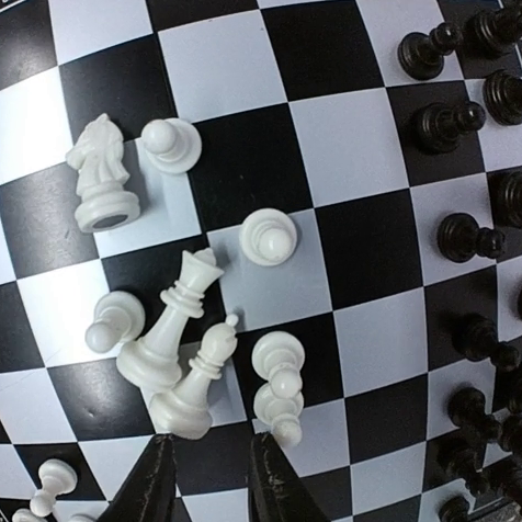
Going straight from the white pawn at pixel (277, 352) to the white plastic chessmen at pixel (109, 206) covers 6 centimetres.
